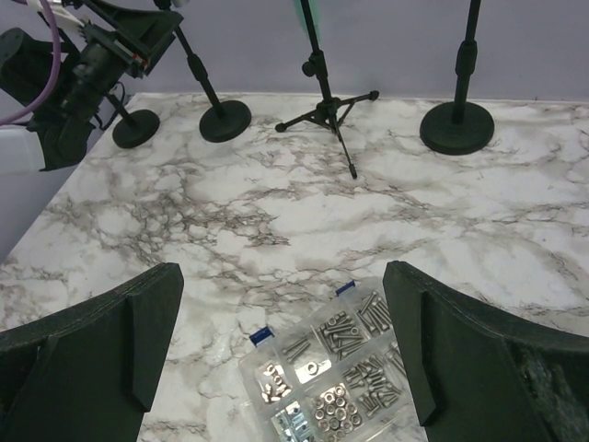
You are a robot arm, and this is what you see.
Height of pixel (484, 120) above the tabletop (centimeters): 1.6
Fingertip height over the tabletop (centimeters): 32.3
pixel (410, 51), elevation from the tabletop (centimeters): 8.1
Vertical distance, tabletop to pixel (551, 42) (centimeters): 9.2
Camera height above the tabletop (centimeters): 45.2
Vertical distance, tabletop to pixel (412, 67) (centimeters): 5.2
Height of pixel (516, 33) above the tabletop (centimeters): 10.7
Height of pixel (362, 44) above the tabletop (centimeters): 9.5
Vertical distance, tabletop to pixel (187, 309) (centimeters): 0.0
